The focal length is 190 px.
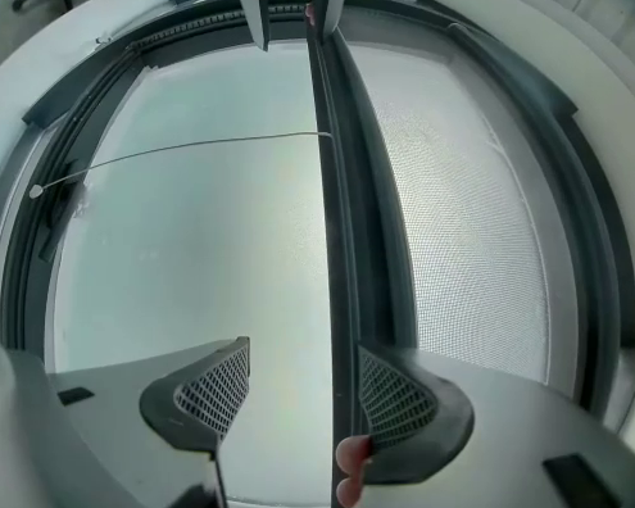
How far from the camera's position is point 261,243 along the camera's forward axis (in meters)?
0.182

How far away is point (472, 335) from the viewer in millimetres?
160

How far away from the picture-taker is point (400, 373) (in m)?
0.073

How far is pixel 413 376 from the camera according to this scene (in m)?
0.068

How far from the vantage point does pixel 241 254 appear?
0.180 m

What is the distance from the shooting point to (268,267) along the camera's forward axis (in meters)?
0.180

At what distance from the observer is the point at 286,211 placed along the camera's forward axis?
0.616ft

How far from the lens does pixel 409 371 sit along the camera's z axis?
7.2cm

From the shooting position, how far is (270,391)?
0.485 ft
